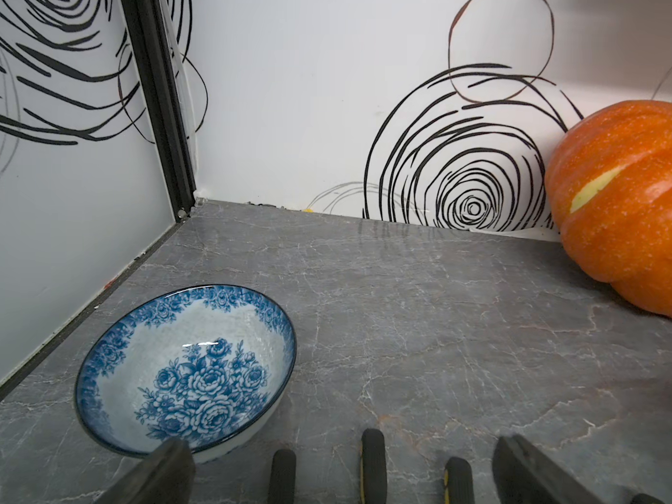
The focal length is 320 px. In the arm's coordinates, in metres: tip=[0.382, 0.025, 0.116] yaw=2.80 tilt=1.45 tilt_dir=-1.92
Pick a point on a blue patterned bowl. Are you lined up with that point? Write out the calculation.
Blue patterned bowl: at (182, 369)
Spot straight below the gripper: below the picture
Offset right in the picture: about -0.105 m
Offset up in the picture: about 0.101 m
Picture right, in the arm's axes = (cos(yaw), sin(yaw)) = (cos(2.80), sin(2.80)) = (-0.942, 0.335)
Picture up, in the arm's axes = (-sin(yaw), cos(yaw)) = (-0.335, -0.942)
Move = offset right * picture right + offset up * picture up = -0.105 * (-0.942, 0.335) + 0.101 * (-0.335, -0.942) = (0.065, -0.130) m
New position = tip + move = (0.382, 0.025) + (0.065, -0.130) = (0.447, -0.105) m
Distance to move = sqrt(0.065^2 + (-0.130)^2) = 0.145 m
Lined up (within 0.02 m)? 0.145 >= 0.02, so no
